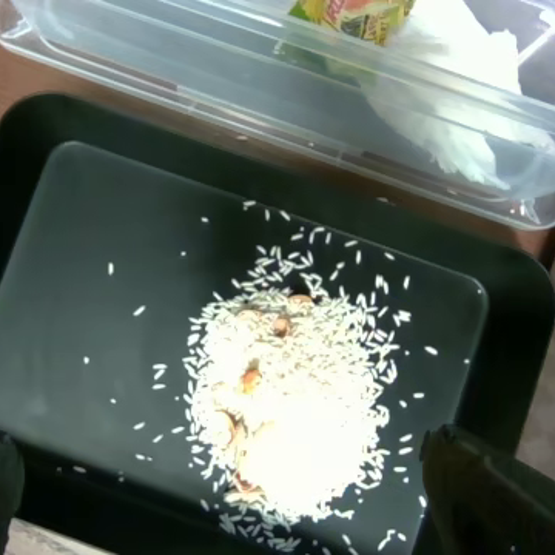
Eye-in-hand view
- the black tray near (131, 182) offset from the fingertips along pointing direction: 191 mm
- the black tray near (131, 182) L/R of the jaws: Left
